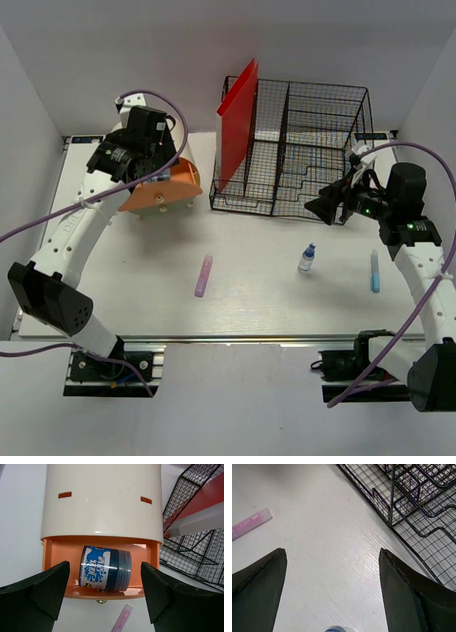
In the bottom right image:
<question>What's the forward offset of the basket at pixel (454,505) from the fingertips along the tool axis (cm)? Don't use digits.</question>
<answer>twenty centimetres</answer>
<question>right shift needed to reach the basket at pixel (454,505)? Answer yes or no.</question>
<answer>yes</answer>
